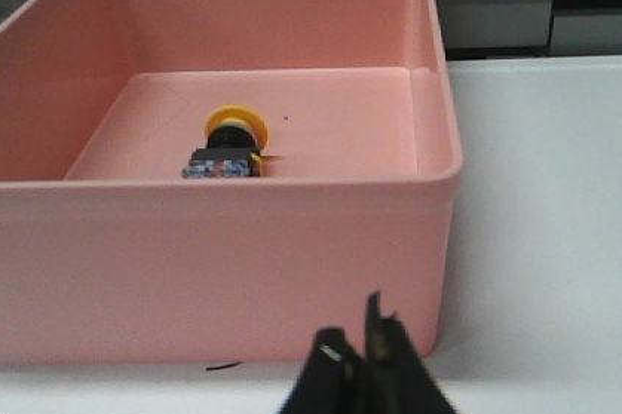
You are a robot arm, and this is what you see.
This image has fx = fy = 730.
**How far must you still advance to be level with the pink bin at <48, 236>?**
Looking down the gripper's axis, the fingertips are behind the pink bin at <48, 236> by 0.16 m.

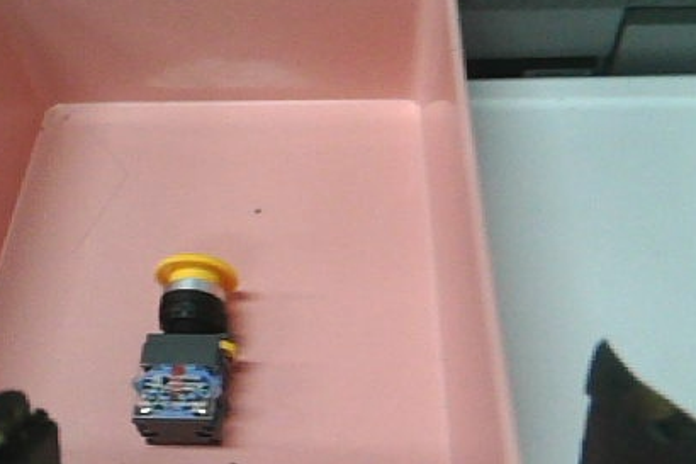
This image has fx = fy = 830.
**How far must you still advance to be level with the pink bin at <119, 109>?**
Looking down the gripper's axis, the fingertips are behind the pink bin at <119, 109> by 0.38 m.

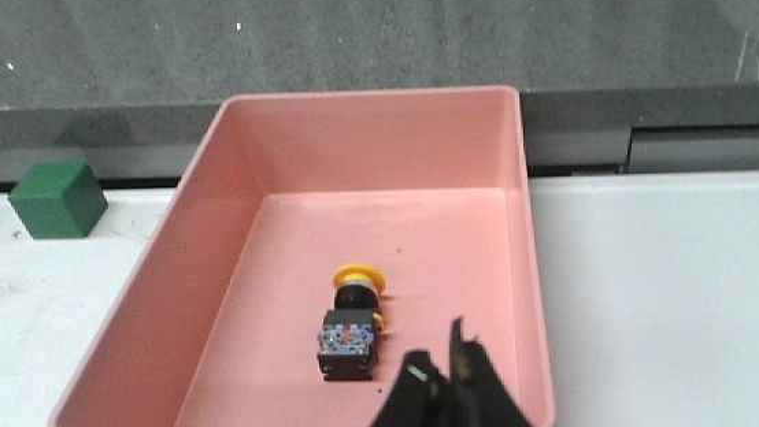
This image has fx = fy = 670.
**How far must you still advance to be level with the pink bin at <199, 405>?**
Looking down the gripper's axis, the fingertips are behind the pink bin at <199, 405> by 0.27 m.

